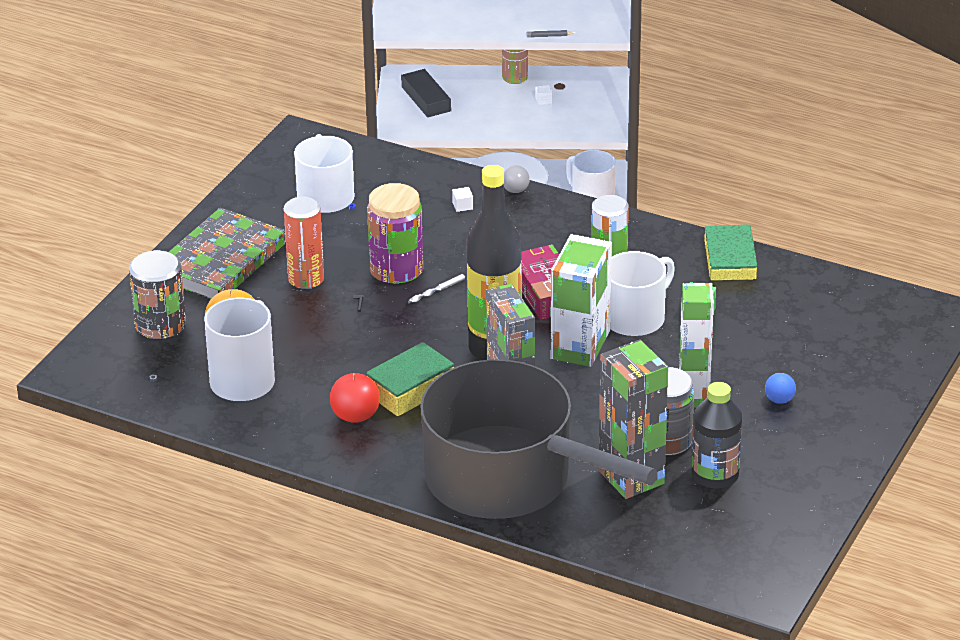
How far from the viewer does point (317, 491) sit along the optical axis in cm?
401.9

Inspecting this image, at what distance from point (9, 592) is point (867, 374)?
1755 mm

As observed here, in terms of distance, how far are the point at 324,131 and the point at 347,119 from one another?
67.28 inches

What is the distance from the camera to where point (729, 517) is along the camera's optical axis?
3938mm

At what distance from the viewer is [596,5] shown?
5841 millimetres

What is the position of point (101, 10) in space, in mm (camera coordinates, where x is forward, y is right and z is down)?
(6769, -863, -706)

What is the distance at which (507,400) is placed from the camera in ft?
13.335

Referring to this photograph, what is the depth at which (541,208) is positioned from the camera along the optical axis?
451.4cm

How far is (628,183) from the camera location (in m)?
5.915

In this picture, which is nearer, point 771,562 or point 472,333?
point 771,562

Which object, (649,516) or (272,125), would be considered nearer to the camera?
(649,516)

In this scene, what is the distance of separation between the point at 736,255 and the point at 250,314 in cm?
73.2

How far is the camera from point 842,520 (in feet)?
12.895

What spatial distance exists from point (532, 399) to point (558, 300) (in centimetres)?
17.3

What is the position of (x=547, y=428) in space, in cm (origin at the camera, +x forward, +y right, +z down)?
(405.4, 9.2, 14.8)

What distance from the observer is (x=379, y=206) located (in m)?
4.291

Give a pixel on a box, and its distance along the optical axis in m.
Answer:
[633,412], 3.886 m

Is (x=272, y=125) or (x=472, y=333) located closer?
(x=472, y=333)
